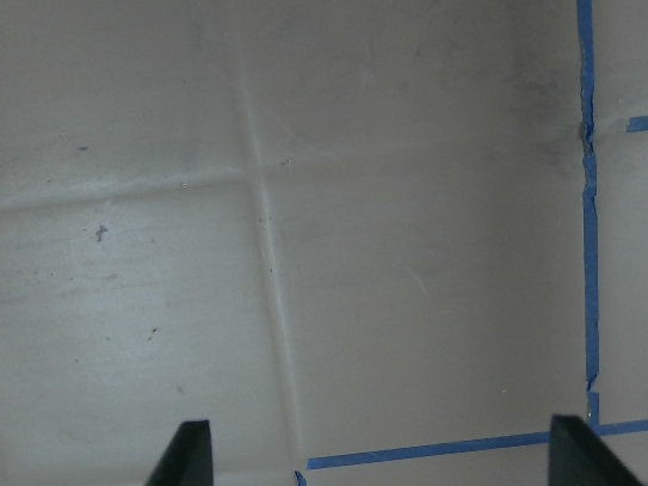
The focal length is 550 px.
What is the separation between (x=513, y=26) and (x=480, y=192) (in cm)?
11.6

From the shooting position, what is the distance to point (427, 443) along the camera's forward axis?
0.450m

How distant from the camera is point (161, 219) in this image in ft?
1.342

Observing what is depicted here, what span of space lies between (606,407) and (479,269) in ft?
0.521

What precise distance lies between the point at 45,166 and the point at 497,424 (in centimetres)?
39.6

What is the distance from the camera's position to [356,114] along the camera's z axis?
1.275ft

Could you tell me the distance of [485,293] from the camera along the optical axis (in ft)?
1.375

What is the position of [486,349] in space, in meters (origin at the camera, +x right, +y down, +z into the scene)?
(0.126, 0.083, 0.430)

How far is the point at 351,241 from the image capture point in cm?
41.1

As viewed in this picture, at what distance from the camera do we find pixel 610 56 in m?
0.377

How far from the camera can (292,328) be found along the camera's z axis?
428mm

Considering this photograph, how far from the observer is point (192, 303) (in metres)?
0.425

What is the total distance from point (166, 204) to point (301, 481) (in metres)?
0.250

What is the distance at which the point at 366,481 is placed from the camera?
45.9 cm

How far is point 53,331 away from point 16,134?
5.89 inches

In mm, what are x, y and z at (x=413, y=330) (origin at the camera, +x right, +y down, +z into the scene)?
(69, 67, 427)

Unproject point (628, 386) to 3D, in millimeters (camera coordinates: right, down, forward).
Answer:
(241, 114, 436)

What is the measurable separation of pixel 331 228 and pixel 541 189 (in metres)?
0.156
